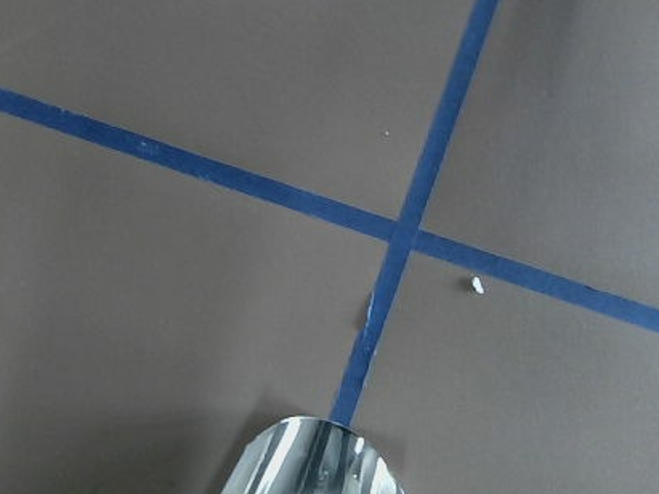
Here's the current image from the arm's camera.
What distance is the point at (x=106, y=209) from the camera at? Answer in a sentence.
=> From the look of it, the point at (x=106, y=209) is 0.326 meters from the camera.
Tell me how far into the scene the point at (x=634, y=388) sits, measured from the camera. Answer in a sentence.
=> The z-distance from the camera to the point at (x=634, y=388) is 0.338 meters.
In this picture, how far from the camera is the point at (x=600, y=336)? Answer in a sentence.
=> The camera is separated from the point at (x=600, y=336) by 0.336 meters.
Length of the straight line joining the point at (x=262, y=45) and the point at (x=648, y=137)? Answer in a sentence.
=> The distance separating the point at (x=262, y=45) and the point at (x=648, y=137) is roughly 0.178 meters.
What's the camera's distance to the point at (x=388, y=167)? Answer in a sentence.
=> The distance from the camera to the point at (x=388, y=167) comes out to 0.331 meters.
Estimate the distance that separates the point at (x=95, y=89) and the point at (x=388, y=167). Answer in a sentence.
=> As the crow flies, the point at (x=95, y=89) to the point at (x=388, y=167) is 0.135 meters.
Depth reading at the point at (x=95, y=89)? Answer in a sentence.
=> Seen from the camera, the point at (x=95, y=89) lies at a depth of 0.325 meters.
